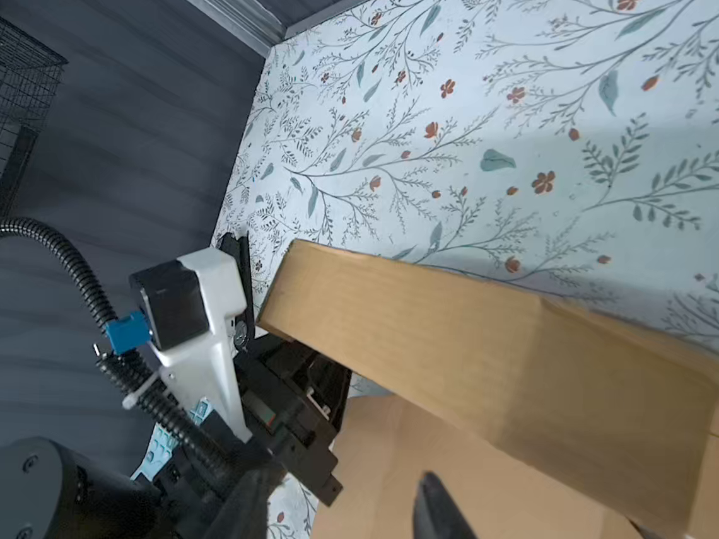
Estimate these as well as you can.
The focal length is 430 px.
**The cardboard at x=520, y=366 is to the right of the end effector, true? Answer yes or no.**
Yes.

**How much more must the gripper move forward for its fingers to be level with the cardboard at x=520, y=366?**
0.044 meters.

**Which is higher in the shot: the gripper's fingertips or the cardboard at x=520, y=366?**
The cardboard at x=520, y=366.

